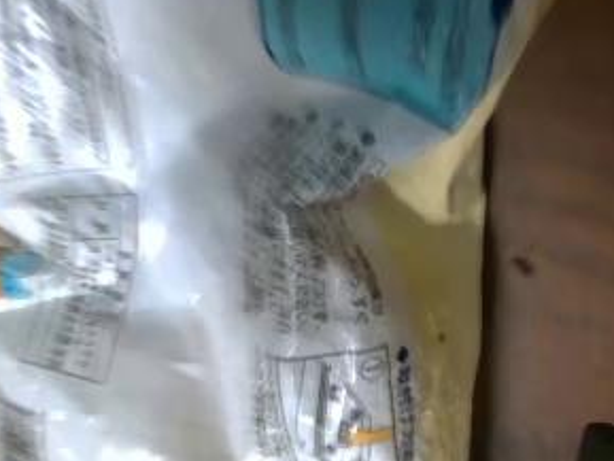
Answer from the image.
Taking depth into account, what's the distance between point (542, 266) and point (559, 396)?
3.0 centimetres
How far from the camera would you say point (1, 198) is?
11.9 centimetres
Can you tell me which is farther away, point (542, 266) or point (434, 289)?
point (542, 266)
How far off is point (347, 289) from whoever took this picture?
11.0 centimetres
